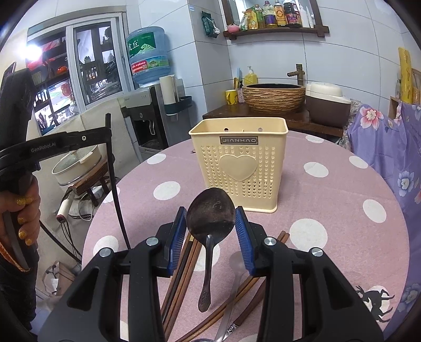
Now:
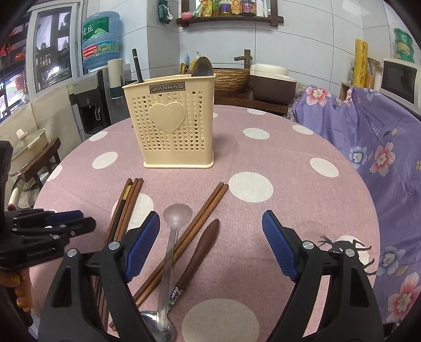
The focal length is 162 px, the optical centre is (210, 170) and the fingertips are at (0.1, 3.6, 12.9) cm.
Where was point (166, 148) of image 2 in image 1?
[234, 193]
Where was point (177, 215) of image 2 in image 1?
[242, 262]
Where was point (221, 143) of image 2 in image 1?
[284, 183]
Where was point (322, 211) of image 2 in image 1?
[364, 261]
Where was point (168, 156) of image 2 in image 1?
[235, 200]
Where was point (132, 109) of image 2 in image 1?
[201, 155]
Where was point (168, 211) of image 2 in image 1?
[233, 257]
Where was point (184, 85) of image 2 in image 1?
[257, 139]
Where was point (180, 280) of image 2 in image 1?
[238, 318]
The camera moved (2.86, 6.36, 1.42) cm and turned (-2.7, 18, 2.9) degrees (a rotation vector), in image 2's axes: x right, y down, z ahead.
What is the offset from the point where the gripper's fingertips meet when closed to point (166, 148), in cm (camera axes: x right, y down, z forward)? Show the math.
Same point in image 1: (234, 193)
Lens distortion: small
With the camera's turn undone = (234, 193) rotated by (2.7, -18, -2.9) degrees = (184, 185)
Disparity in y = 185 - 148 = 37 px
Pixels from centre = 185 - 170 = 15 px
Depth = (focal length * move down - pixels from centre * move ahead) / disparity = (162 * 6.36 - 15 * 1.42) / 37 = (1030.32 - 21.3) / 37 = 1009.02 / 37 = 27.3 cm
Right of the camera ~ -7.6 cm
Down from the camera ~ -3.7 cm
Offset = (right, down, depth) - fingertips = (-7.6, -3.7, 27.3) - (0.1, 3.6, 12.9) = (-7.7, -7.3, 14.4) cm
Would closing now pinch that exact spot? no
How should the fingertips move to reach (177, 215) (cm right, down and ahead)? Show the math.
Same point in image 1: (242, 262)
Lens distortion: too large to triangulate
Depth ~ 20.3 cm
Right of the camera ~ -4.3 cm
Down from the camera ~ 5.9 cm
Offset = (right, down, depth) - fingertips = (-4.3, 5.9, 20.3) - (0.1, 3.6, 12.9) = (-4.4, 2.3, 7.4) cm
Would closing now pinch that exact spot? no
